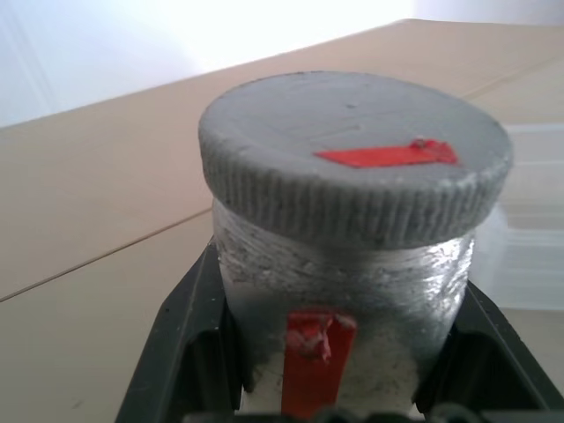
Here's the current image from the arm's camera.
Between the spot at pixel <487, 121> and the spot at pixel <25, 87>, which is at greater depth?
The spot at pixel <25, 87>.
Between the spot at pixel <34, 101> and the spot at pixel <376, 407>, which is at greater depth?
The spot at pixel <34, 101>.
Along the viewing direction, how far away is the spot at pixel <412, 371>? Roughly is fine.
6 centimetres.
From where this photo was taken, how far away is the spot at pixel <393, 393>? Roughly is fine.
6 centimetres.
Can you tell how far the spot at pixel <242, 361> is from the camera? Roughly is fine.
7 centimetres.
